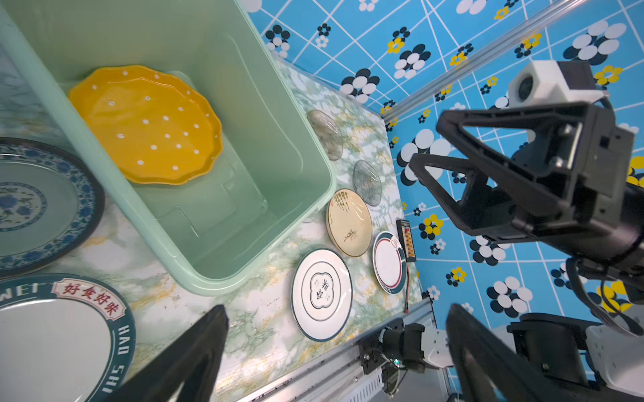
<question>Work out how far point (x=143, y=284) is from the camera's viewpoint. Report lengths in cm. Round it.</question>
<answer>The camera is 33 centimeters from point (x=143, y=284).</answer>
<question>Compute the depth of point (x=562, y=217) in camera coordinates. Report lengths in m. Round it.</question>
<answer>Somewhere near 0.13 meters.</answer>
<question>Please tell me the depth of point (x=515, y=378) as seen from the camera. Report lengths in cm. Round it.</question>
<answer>It's 6 centimeters away.</answer>
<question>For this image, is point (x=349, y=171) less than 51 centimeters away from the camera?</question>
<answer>No</answer>
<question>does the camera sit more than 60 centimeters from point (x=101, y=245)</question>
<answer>No</answer>
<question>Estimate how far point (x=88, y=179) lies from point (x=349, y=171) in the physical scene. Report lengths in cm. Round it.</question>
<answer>~60 centimeters</answer>
